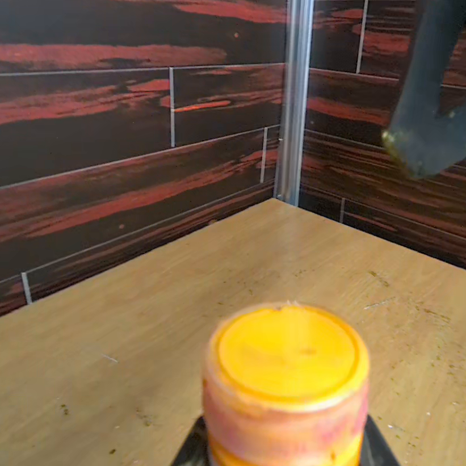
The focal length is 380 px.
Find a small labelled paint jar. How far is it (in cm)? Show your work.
Pixel: (287, 357)
Edges: (207, 427), (363, 427)
Size in the image = 363 − 207 = 156 px
Physical size ≈ 2.9 cm
Distance from the camera = focal length × physical size ÷ size in the image = 380 × 2.9 ÷ 156 = 7.1 cm
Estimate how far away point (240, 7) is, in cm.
60.6
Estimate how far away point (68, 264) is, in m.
0.51
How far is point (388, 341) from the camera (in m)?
0.46
